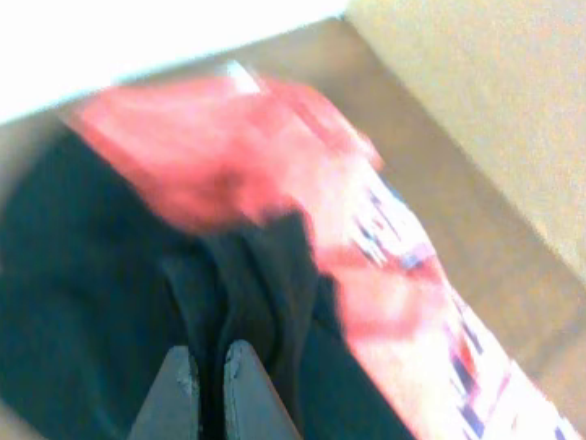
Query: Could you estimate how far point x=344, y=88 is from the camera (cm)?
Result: 39.7 cm
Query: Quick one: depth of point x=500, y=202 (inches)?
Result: 14.7 in
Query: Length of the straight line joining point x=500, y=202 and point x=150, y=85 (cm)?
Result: 25.0 cm
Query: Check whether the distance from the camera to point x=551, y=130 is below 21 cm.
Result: No
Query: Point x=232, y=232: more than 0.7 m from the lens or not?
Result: No
